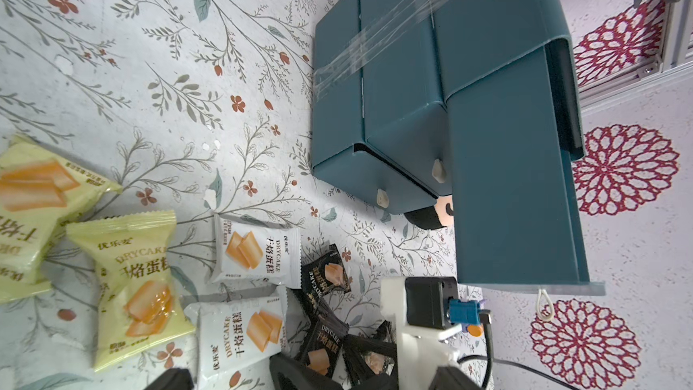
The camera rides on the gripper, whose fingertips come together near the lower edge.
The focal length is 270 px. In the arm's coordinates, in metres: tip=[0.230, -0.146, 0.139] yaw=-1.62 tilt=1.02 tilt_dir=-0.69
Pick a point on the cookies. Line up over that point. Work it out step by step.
Cookies: at (257, 253)
Where the gripper would land: (184, 348)
Error right in the image ≈ 0.047 m
Error up in the image ≈ 0.067 m
Image right, in the arm's axes = (cos(yaw), sin(yaw)) = (cos(-1.62), sin(-1.62)) = (-0.049, -0.999)
Image up, in the arm's axes = (-sin(yaw), cos(yaw)) = (0.999, -0.049)
Move = error right × image right + error up × image up = 0.047 × (-0.049, -0.999) + 0.067 × (0.999, -0.049) = (0.065, -0.050) m
New position = tip + move = (0.230, -0.146) + (0.065, -0.050) = (0.295, -0.196) m
Length of the move = √(0.065² + (-0.050)²) = 0.082 m
Already lined up (within 0.02 m)? 0.082 ≥ 0.02, so no
